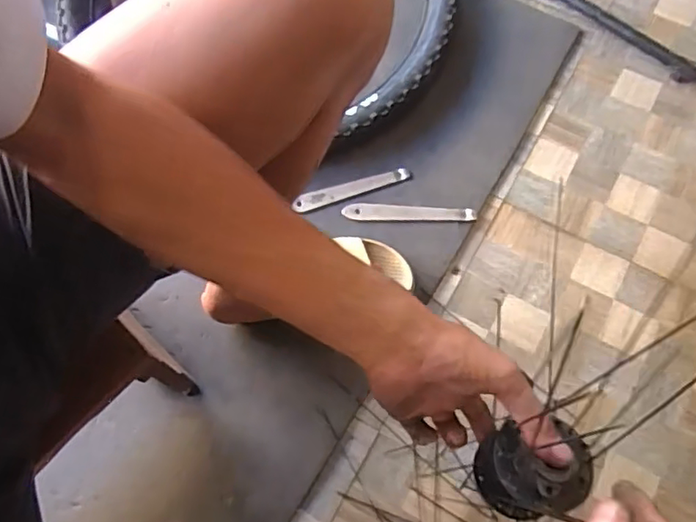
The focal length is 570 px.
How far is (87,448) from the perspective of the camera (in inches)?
29.13

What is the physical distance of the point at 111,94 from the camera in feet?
1.047

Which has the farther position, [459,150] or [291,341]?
[459,150]

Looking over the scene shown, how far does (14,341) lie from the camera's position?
0.439 metres

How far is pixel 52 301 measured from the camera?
0.475 m

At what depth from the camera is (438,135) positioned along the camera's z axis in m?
0.956

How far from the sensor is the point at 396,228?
0.890 metres

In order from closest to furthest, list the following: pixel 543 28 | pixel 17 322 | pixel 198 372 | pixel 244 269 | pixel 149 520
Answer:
pixel 244 269, pixel 17 322, pixel 149 520, pixel 198 372, pixel 543 28

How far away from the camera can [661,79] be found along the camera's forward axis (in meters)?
1.022

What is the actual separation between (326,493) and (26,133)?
1.948 ft

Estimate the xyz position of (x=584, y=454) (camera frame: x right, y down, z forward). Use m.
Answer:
(0.159, 0.131, 0.403)

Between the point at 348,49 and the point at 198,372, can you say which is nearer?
the point at 348,49

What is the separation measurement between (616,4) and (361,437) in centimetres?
90.8

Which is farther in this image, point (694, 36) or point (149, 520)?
point (694, 36)

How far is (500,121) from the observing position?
38.30 inches

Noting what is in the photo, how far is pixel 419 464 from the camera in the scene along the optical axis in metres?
0.771

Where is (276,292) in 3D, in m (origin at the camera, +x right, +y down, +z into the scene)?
(-0.047, 0.021, 0.373)

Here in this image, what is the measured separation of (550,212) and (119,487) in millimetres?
742

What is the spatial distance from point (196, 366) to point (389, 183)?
40.7 cm

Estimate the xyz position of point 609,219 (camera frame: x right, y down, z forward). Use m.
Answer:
(0.399, -0.064, 0.918)

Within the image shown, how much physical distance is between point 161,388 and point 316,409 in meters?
0.214

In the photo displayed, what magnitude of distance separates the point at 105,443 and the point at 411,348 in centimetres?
54.3

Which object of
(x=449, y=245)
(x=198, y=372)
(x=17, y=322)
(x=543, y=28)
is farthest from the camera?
(x=543, y=28)
